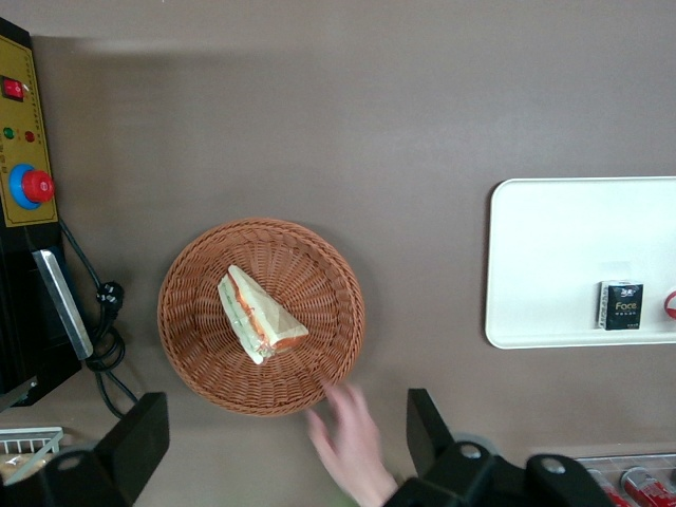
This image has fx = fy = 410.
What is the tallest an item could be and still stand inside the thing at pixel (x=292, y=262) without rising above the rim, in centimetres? Around 5 cm
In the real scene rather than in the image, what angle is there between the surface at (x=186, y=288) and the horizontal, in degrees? Around 56°
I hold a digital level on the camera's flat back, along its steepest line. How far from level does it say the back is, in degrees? Around 9°
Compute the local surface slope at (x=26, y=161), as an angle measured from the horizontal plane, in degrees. Around 86°
